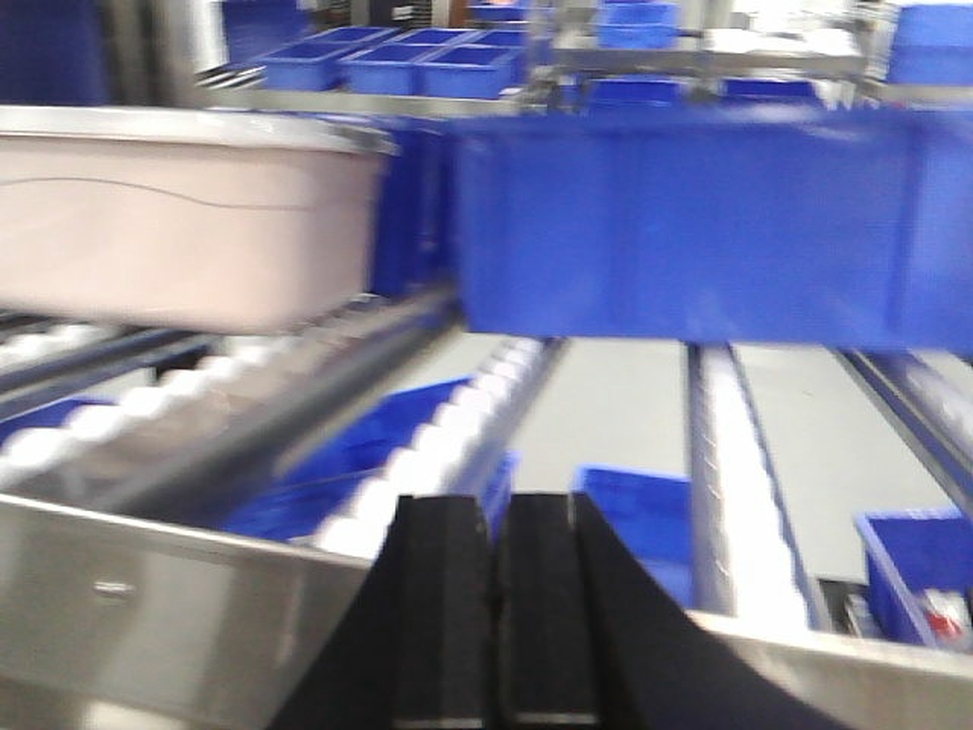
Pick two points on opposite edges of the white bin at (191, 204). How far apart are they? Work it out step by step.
Physical size ≈ 14.8 cm
Endpoints: (186, 327), (196, 111)
Size in pixels = √((196 − 186)² + (327 − 111)²) = 216 px
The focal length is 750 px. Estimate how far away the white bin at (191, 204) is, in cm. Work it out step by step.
Distance = focal length × physical size ÷ size in pixels = 750 × 14.8 ÷ 216 = 51.4 cm
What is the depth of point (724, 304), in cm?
55.0
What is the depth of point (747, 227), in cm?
52.9
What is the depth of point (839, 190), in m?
0.51
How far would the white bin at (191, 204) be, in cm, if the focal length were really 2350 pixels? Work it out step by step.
Distance = focal length × physical size ÷ size in pixels = 2350 × 14.8 ÷ 216 = 161.0 cm
